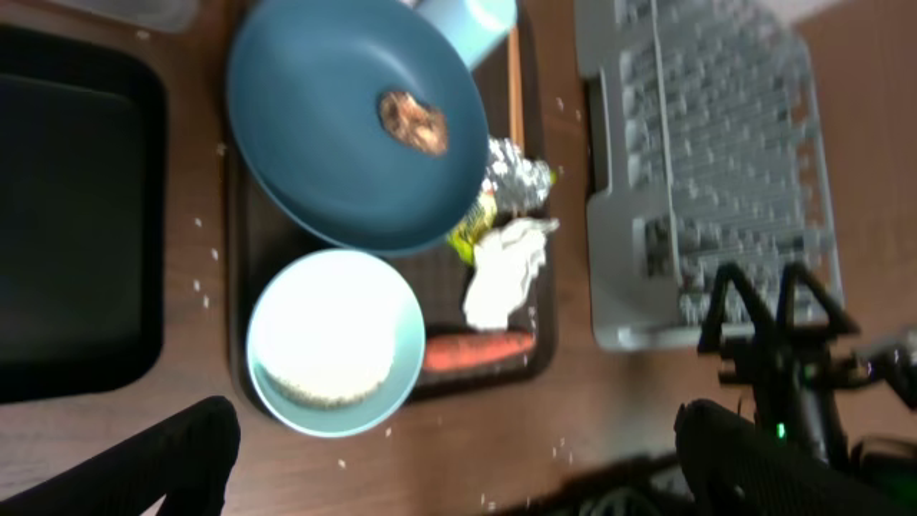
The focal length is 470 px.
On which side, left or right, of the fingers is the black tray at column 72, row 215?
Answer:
Left.
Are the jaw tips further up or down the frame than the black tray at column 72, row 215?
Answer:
Down.
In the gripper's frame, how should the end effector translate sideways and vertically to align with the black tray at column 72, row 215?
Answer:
Left: 223 mm, down: 22 mm.
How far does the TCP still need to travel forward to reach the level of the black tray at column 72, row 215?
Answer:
177 mm.
